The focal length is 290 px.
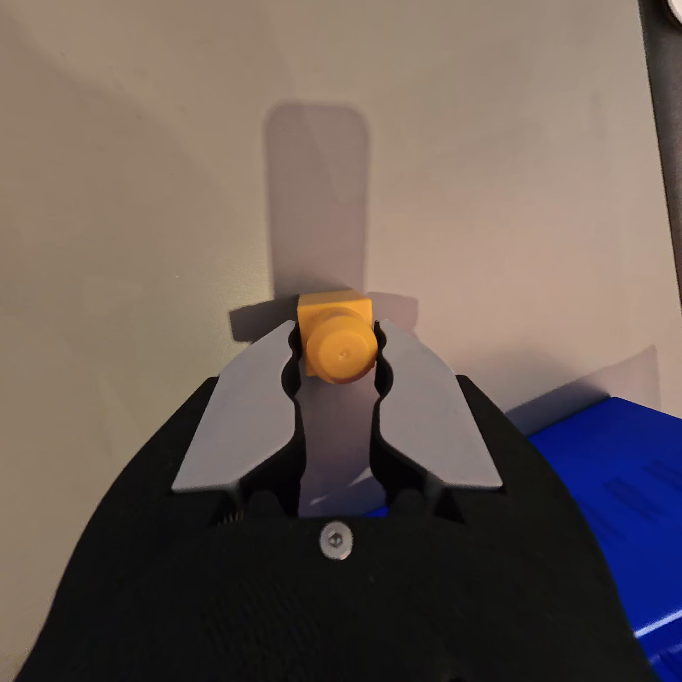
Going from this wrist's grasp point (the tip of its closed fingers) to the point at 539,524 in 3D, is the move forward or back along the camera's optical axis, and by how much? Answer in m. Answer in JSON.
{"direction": "back", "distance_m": 0.089}

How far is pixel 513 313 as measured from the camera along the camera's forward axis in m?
0.174

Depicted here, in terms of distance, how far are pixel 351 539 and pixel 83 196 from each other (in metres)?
0.170

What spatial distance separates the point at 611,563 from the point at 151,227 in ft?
0.818

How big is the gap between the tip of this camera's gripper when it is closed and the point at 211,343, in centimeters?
6.9

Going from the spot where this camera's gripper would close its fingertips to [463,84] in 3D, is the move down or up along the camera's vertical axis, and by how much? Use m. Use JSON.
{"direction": "up", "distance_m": 0.115}

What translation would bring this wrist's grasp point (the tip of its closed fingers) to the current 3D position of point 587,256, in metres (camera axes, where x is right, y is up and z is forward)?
(0.148, 0.043, 0.025)

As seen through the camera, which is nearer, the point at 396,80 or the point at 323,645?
the point at 323,645

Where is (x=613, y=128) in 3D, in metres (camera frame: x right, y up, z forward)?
(0.144, 0.112, 0.151)

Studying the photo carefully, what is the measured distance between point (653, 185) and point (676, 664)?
0.331 metres

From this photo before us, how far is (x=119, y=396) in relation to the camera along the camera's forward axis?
15.3cm

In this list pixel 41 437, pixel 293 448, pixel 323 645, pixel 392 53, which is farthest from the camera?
pixel 41 437

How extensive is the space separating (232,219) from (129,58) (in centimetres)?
6.8

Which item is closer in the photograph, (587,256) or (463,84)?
(463,84)

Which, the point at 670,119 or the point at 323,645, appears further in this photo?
the point at 670,119

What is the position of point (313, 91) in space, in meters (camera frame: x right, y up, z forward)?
(-0.012, 0.111, 0.128)

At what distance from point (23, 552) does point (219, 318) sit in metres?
0.188

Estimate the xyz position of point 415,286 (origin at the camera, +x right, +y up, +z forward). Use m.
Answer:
(0.042, 0.031, 0.160)

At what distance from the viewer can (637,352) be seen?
19.6 cm

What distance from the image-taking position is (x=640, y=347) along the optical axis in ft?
0.640

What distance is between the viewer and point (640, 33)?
14.0 cm

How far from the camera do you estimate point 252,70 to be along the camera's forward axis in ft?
0.401

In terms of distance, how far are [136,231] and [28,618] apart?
25.9 centimetres

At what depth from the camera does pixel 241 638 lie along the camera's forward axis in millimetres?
40

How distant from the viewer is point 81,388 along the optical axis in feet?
0.490

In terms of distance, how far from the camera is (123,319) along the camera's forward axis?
0.469ft

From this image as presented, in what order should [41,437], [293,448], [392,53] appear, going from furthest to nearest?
[41,437] > [392,53] > [293,448]
